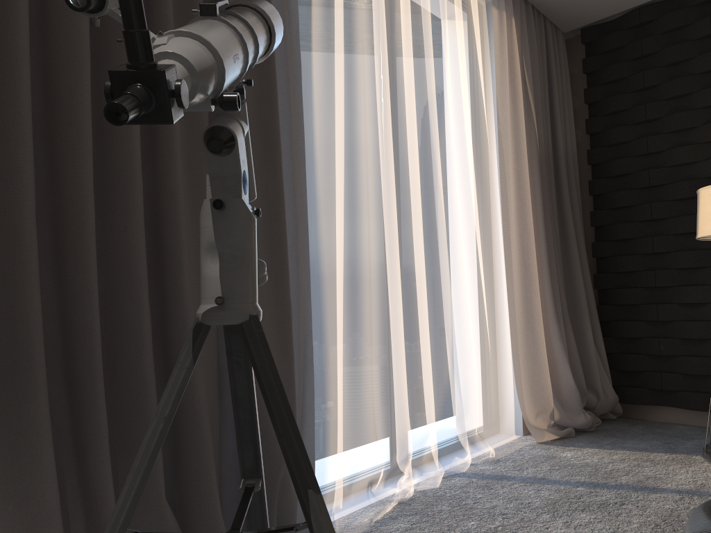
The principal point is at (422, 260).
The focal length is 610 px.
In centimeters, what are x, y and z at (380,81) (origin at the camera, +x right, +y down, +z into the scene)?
(-16, -70, 238)

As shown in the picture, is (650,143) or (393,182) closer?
(393,182)

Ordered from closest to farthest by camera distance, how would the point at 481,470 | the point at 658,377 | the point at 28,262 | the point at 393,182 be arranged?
the point at 28,262
the point at 393,182
the point at 481,470
the point at 658,377

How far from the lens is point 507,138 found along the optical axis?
3.25 m

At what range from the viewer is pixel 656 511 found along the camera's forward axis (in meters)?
2.14

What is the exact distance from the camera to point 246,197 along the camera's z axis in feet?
3.35

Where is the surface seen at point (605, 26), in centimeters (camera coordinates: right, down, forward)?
(116, -149, 388)

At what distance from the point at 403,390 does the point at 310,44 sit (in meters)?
1.31

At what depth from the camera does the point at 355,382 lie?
7.32 ft

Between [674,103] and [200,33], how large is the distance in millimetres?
3345

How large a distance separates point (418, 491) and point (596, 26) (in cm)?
305

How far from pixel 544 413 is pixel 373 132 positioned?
1810 mm

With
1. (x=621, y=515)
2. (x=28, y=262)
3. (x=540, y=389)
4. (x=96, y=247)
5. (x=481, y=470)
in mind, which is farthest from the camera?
(x=540, y=389)

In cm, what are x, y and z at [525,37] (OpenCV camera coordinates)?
(59, -128, 350)

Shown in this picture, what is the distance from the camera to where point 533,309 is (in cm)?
326

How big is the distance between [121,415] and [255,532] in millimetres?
619

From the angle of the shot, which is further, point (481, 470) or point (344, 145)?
point (481, 470)

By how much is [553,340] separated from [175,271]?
2283mm

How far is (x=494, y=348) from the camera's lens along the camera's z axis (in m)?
3.12

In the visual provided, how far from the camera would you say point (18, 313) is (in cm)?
122

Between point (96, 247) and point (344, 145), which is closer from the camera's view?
point (96, 247)

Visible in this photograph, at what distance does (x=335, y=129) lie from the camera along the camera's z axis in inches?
84.8

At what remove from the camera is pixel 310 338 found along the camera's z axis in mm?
1908
